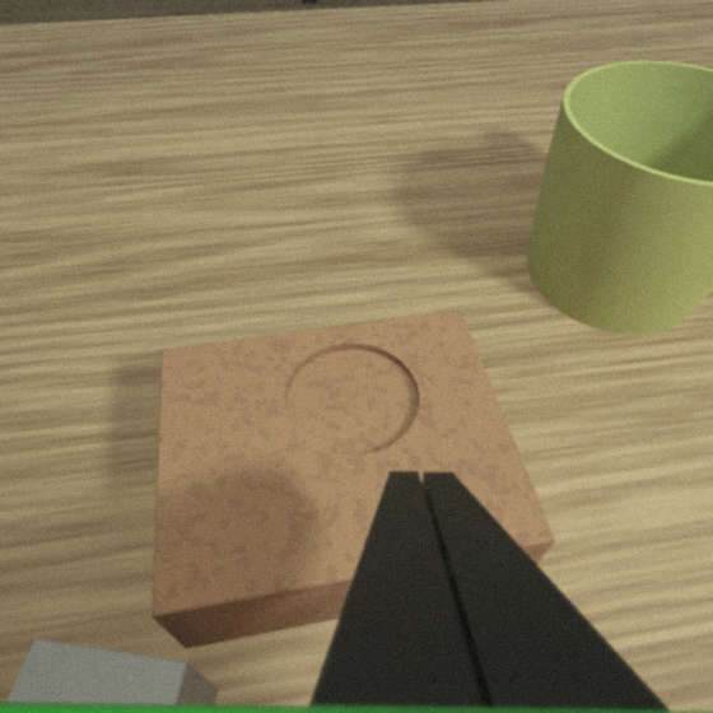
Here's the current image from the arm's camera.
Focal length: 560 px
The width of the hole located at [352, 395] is 1.5 inches.
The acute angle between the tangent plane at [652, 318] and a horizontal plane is 83 deg.
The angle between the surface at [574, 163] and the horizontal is 88 deg.
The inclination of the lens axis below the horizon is 51 deg.
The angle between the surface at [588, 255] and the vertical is 5 deg.
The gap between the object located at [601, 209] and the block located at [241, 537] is 2.1 inches.
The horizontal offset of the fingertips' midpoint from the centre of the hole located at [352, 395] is 1.9 inches.
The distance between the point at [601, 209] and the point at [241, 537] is 5.8 inches.
